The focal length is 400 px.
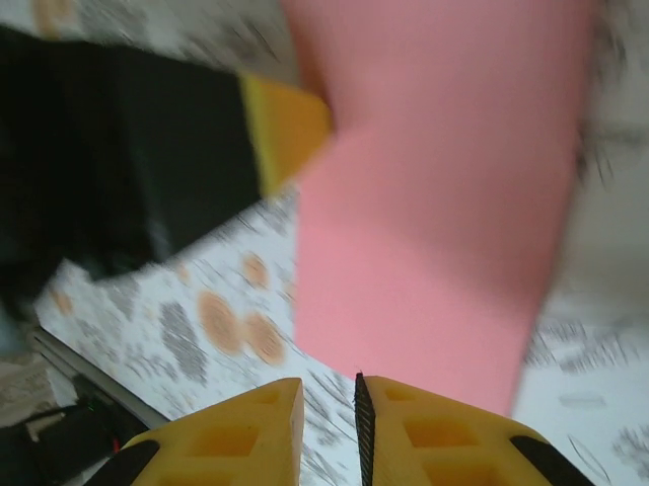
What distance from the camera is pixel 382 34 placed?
11.7 cm

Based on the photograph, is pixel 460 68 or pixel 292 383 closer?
pixel 292 383

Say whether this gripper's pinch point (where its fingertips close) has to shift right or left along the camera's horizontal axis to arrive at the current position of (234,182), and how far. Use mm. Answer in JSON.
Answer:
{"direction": "left", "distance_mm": 27}

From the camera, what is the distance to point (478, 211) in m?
0.114

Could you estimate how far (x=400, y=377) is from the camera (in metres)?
0.151

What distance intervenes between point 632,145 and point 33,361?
0.830 metres

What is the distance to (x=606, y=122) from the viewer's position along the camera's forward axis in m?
0.089

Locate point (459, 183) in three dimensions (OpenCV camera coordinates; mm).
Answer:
(38, -17, 115)

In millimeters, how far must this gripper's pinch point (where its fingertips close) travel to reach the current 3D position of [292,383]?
14

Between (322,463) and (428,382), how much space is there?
0.094 m

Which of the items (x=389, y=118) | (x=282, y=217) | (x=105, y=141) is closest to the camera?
(x=105, y=141)

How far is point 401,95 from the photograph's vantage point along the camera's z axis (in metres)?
0.119

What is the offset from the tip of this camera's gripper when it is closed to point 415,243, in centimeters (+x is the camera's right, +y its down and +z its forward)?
(2.8, -3.5, 3.7)

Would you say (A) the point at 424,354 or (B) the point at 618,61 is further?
(A) the point at 424,354

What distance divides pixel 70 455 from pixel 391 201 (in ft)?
1.475

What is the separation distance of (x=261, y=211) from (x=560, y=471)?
146mm

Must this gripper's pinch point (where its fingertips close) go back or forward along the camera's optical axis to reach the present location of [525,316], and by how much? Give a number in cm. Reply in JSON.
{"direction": "forward", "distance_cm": 2.0}

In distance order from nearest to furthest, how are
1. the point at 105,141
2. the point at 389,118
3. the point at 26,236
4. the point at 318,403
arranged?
the point at 26,236 < the point at 105,141 < the point at 389,118 < the point at 318,403

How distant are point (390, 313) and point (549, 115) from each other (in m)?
0.081

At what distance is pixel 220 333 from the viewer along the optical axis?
234mm

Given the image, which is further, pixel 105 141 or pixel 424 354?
pixel 424 354

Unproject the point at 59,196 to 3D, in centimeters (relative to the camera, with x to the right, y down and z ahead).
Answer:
(-6.7, -1.1, 9.7)

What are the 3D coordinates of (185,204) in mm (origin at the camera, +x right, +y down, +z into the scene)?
(-38, -10, 106)

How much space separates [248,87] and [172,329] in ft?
0.721

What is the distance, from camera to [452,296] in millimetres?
127

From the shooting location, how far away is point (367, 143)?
0.432 ft

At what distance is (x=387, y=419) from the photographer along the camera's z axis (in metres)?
0.068
